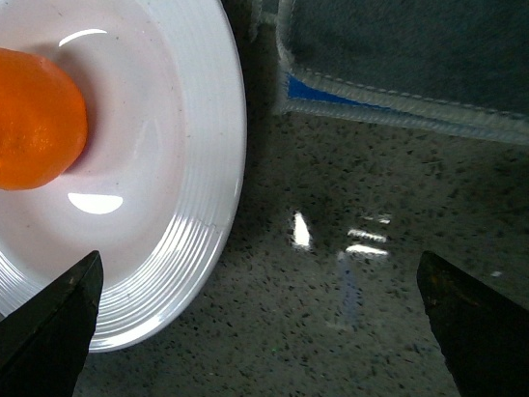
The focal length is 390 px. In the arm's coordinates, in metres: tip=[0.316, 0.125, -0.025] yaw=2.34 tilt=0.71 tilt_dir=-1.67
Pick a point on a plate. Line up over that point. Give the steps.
Plate: at (126, 14)
Spot straight below the gripper: (321, 227)
Error right in the picture ≈ -0.087 m
Error up in the picture ≈ 0.097 m
Picture right, in the arm's axes = (cos(yaw), sin(yaw)) = (cos(2.34), sin(2.34)) = (-0.696, 0.718)
Picture up, in the arm's axes = (-sin(yaw), cos(yaw)) = (-0.718, -0.696)
Move = error right × picture right + error up × picture up = -0.087 × (-0.696, 0.718) + 0.097 × (-0.718, -0.696) = (-0.009, -0.130) m
New position = tip + move = (0.316, 0.125) + (-0.009, -0.130) = (0.307, -0.005) m
Length of the move = √((-0.009)² + (-0.130)²) = 0.130 m
Lined up before the move (within 0.02 m)? 0.130 ≥ 0.02, so no
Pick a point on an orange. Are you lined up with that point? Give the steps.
Orange: at (6, 112)
Spot straight below the gripper: (321, 227)
Error right in the picture ≈ -0.125 m
Error up in the picture ≈ 0.049 m
Picture right, in the arm's axes = (cos(yaw), sin(yaw)) = (cos(2.34), sin(2.34)) = (-0.696, 0.718)
Picture up, in the arm's axes = (-sin(yaw), cos(yaw)) = (-0.718, -0.696)
Move = error right × picture right + error up × picture up = -0.125 × (-0.696, 0.718) + 0.049 × (-0.718, -0.696) = (0.052, -0.124) m
New position = tip + move = (0.316, 0.125) + (0.052, -0.124) = (0.368, 0.001) m
Length of the move = √(0.052² + (-0.124)²) = 0.134 m
Lined up (within 0.02 m)? 0.134 ≥ 0.02, so no
